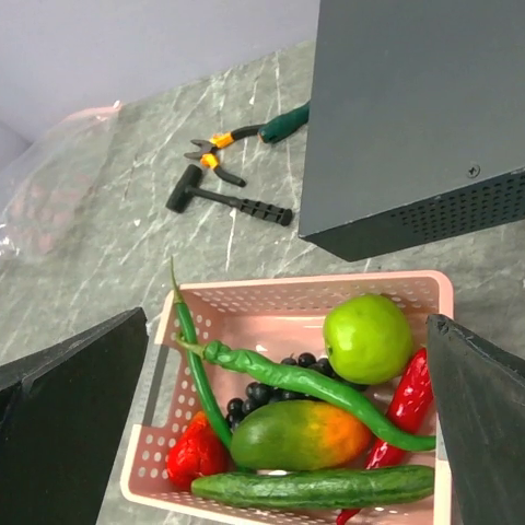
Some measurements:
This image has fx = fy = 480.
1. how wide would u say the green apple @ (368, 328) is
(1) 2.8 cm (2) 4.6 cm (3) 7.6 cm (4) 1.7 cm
(3) 7.6 cm
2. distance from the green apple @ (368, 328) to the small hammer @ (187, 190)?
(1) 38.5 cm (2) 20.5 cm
(1) 38.5 cm
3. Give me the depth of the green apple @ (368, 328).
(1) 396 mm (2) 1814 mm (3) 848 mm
(1) 396 mm
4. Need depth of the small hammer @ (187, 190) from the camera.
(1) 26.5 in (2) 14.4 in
(1) 26.5 in
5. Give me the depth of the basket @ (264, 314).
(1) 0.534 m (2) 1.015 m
(1) 0.534 m
